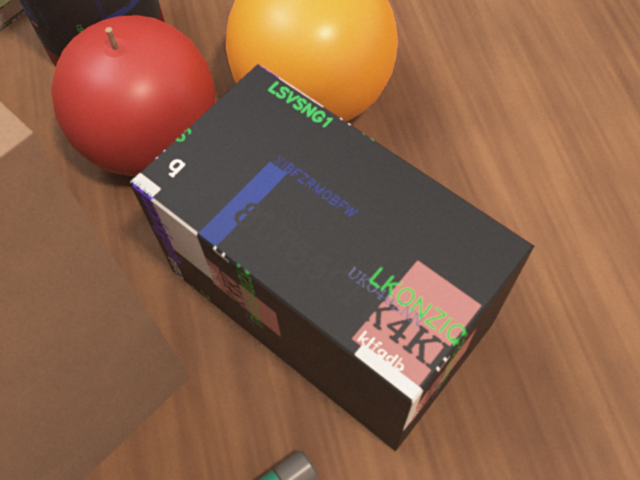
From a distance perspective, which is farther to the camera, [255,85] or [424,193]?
[255,85]

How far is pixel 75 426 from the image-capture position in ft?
0.800

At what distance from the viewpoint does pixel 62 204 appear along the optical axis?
16.5 cm

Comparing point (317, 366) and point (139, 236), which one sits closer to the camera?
point (317, 366)

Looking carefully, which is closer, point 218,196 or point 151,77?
point 218,196

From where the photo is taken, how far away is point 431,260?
234 millimetres

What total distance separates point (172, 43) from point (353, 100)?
7.7cm

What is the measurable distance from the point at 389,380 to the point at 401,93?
0.179 metres

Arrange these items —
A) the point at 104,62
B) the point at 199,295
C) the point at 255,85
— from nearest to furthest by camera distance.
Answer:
the point at 255,85, the point at 104,62, the point at 199,295

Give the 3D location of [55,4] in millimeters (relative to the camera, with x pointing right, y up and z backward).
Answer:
(-113, 100, -316)

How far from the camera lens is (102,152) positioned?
0.300 m

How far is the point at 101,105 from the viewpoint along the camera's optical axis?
0.945ft

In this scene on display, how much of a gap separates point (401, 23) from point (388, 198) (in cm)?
16.4

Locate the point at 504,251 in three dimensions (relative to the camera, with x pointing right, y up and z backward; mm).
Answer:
(58, -4, -235)

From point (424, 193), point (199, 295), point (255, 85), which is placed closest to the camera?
point (424, 193)

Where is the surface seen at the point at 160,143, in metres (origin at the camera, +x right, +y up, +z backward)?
(-0.064, 0.039, -0.300)

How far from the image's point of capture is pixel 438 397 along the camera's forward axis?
0.290 m

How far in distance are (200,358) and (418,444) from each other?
3.64 inches

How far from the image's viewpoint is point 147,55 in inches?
11.48

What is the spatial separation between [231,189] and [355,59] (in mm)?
86

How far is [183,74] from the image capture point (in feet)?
0.976

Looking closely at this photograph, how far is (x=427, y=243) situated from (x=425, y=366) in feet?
0.133

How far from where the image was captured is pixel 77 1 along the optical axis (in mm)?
316
